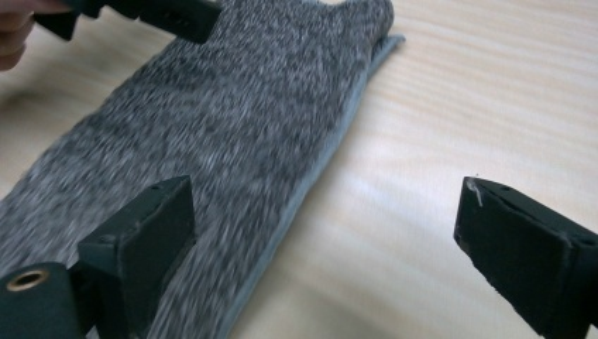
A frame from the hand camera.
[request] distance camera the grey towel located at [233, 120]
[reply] 17.1 cm
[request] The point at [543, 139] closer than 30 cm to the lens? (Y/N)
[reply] Y
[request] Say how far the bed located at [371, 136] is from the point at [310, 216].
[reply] not found
